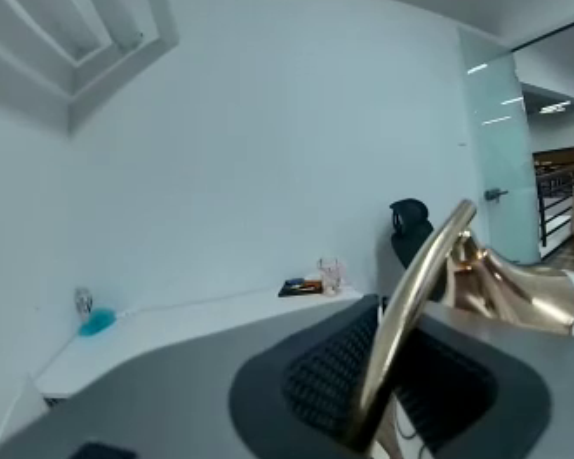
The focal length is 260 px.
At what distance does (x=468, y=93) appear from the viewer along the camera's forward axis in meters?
1.428

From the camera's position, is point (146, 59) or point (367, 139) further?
point (367, 139)

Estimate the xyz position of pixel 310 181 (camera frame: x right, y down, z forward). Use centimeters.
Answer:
(11.3, -24.0, 133.4)

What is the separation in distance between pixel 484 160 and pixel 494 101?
0.559 meters

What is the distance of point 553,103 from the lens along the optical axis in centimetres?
225.2

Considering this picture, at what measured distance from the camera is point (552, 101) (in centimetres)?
225.4

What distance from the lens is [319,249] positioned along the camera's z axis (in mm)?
1398

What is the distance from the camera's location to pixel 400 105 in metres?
1.362

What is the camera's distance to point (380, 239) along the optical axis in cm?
146.1

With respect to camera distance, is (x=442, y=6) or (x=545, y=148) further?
(x=545, y=148)

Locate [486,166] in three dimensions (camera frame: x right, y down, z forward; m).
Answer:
(1.452, -0.420, 1.523)

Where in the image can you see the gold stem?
(400, 313)

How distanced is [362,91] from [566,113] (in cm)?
392.7

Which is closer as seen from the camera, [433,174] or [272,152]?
[272,152]

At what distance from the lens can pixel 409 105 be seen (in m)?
1.373

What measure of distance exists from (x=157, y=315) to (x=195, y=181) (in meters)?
0.614

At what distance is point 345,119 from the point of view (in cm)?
131.6

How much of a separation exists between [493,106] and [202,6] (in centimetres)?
215.6
